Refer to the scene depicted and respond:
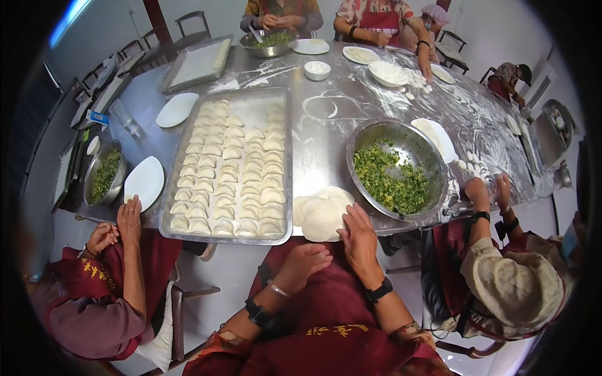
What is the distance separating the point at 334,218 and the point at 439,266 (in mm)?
412

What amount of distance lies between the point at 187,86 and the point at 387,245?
4.240 ft

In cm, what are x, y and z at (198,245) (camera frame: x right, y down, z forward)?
(-55.2, 33.6, 92.1)

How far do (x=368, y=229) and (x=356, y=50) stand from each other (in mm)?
864

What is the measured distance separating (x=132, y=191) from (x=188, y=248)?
59.3 centimetres

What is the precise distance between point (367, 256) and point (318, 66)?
0.673 meters

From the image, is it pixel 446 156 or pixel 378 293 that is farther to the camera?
pixel 446 156

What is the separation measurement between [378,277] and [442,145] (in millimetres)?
512

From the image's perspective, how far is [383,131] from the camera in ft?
1.636

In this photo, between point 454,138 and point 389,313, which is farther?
point 454,138

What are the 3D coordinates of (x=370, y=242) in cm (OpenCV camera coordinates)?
(14.2, 11.4, 35.0)

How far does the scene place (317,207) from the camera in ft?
1.405

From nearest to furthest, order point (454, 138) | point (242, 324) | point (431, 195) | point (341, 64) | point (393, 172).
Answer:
point (242, 324) < point (431, 195) < point (393, 172) < point (454, 138) < point (341, 64)

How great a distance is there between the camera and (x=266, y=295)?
307 mm

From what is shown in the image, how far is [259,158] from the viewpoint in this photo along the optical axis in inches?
19.17

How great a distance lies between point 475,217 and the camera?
33.0 centimetres

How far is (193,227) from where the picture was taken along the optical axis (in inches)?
16.20

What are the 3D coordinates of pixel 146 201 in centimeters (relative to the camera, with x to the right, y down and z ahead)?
(-46.1, 5.2, 44.6)

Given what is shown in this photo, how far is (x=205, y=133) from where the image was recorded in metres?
0.534

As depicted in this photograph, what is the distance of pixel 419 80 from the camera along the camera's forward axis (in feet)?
2.294

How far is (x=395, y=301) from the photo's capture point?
29.7cm

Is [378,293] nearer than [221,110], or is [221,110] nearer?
[378,293]

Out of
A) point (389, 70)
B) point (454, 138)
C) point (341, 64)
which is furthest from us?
point (341, 64)
